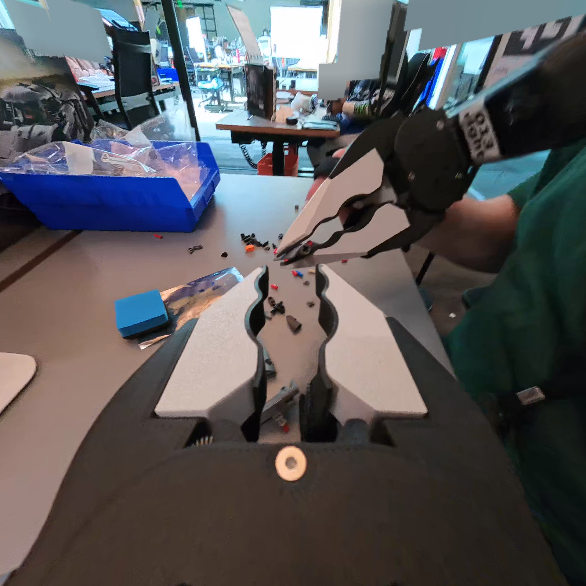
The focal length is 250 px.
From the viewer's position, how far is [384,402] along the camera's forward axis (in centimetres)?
6.4

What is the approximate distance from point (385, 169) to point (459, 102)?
15.476 ft

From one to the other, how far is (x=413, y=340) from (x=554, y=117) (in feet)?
0.43

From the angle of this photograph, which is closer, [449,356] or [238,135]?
[449,356]

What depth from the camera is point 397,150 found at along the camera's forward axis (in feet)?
0.58

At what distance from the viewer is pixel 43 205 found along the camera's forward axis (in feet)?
1.35

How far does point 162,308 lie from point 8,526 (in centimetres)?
19.1

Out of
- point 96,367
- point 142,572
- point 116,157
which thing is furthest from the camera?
point 116,157

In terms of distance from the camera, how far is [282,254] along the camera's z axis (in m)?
0.18

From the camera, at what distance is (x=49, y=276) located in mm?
360

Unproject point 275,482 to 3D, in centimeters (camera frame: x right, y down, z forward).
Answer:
(-0.3, 3.6, 4.7)

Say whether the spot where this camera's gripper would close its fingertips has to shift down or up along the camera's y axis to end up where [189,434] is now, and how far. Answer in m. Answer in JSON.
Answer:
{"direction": "down", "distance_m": 0.049}

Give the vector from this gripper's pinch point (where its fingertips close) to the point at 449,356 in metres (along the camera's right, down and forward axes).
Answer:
(0.189, 0.093, 0.146)

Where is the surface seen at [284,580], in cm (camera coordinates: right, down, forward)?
(-0.1, 4.3, 3.6)

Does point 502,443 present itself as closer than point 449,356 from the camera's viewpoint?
Yes

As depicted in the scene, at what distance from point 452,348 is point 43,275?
57.3 centimetres

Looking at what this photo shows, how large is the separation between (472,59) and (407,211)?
180.35 inches

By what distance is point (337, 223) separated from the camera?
499 mm

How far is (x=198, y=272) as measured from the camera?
376 mm

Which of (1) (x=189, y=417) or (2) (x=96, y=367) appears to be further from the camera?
(2) (x=96, y=367)

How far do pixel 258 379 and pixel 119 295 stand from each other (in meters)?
0.35

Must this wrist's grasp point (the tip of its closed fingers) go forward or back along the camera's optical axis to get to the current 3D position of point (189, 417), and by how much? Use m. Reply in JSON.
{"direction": "back", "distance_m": 0.090}

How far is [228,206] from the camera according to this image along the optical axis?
21.20 inches

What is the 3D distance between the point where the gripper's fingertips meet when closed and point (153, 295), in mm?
230

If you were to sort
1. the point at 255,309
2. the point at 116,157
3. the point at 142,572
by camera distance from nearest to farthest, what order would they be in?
the point at 142,572 → the point at 255,309 → the point at 116,157

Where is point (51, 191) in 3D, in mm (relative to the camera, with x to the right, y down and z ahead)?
(-386, -162, 392)

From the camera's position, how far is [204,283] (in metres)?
0.35
